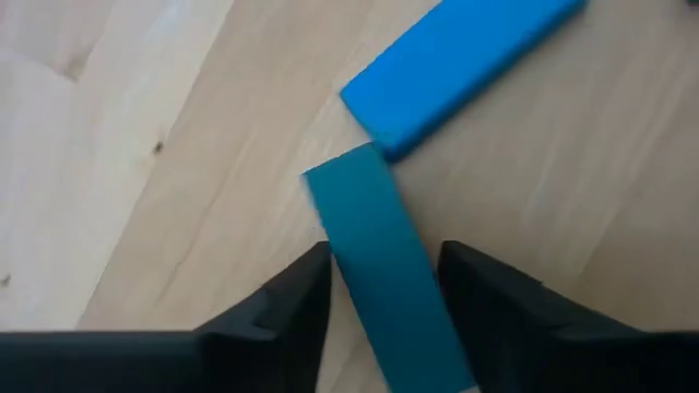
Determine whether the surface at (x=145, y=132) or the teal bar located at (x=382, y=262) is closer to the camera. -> teal bar located at (x=382, y=262)
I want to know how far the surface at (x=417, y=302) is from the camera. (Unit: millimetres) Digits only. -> 94
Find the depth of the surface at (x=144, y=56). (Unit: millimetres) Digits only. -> 120
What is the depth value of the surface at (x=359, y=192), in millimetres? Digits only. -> 96
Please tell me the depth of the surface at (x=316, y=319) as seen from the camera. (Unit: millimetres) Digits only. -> 81
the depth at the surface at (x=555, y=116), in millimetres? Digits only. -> 96
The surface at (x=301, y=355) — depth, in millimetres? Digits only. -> 71
